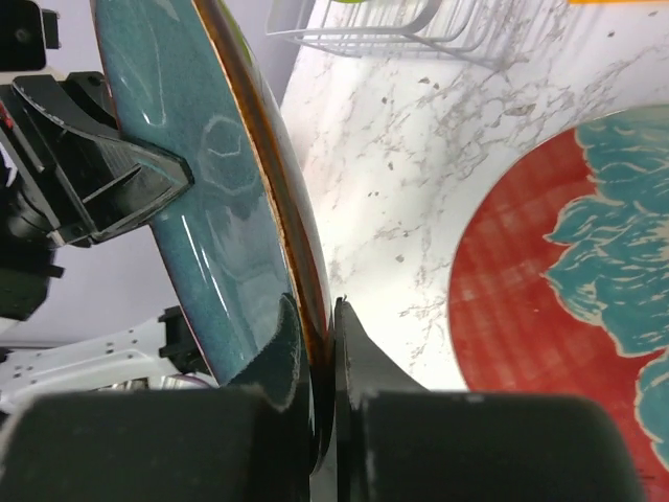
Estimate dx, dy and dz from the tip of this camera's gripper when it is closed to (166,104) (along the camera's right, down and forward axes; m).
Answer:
(-0.076, -0.090, 0.041)

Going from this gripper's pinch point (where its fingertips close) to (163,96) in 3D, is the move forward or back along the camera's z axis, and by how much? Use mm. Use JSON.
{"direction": "forward", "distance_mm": 40}

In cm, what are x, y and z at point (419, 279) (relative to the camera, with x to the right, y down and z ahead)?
(8.2, 2.6, 38.3)

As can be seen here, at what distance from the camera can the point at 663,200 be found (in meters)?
0.22

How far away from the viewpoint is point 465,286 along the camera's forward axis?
29.9cm

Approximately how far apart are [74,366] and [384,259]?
0.38 meters

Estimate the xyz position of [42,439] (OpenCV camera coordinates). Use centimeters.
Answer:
(-2.3, 1.5, 3.2)

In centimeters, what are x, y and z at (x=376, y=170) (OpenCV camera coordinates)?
(5.0, -9.1, 46.0)

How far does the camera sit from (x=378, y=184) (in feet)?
1.49

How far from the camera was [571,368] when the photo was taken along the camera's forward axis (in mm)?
242

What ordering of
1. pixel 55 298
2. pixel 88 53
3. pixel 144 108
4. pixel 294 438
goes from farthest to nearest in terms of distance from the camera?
pixel 55 298 > pixel 88 53 > pixel 144 108 > pixel 294 438

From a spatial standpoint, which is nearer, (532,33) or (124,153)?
(124,153)

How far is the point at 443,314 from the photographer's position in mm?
353

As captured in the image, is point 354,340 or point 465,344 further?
point 465,344

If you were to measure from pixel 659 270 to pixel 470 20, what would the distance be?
0.28 meters

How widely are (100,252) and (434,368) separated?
2.105 feet

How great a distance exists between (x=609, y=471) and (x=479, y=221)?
280 mm

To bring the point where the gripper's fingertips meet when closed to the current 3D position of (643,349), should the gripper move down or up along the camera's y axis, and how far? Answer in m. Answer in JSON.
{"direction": "down", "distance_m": 0.031}

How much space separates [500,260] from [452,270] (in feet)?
0.12

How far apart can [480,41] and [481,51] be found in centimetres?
1.1

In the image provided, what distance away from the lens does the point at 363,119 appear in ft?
1.63

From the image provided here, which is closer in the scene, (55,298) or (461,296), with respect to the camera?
(461,296)

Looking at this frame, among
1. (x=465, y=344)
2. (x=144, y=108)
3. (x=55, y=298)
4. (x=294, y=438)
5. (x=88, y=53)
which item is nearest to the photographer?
(x=294, y=438)

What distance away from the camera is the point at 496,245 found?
288 mm

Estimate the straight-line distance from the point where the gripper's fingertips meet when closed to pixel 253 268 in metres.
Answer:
0.06

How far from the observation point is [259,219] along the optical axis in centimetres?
17.7

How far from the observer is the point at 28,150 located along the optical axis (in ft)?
0.77
